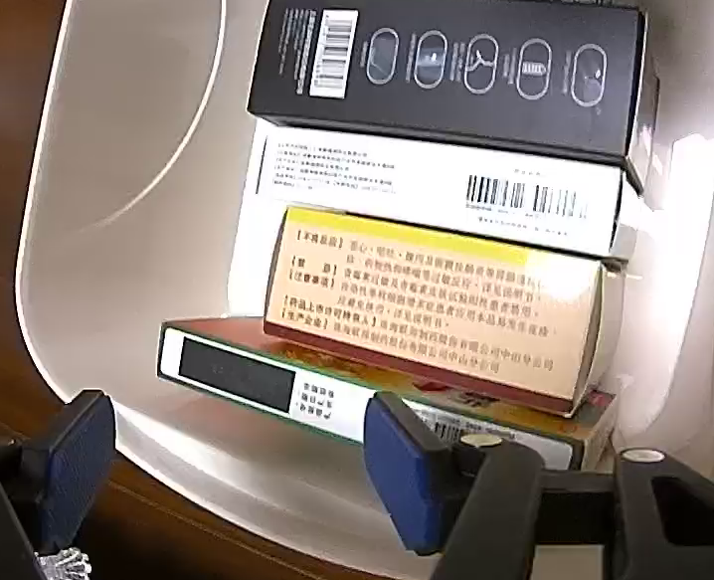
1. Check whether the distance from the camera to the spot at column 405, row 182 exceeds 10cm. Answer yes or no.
Yes.
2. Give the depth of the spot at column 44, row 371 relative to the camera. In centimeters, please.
23.3
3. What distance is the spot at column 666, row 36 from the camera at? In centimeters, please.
24.8
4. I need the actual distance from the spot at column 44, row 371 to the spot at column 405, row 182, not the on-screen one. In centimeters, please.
13.3
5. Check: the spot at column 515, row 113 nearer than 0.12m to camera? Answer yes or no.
No.
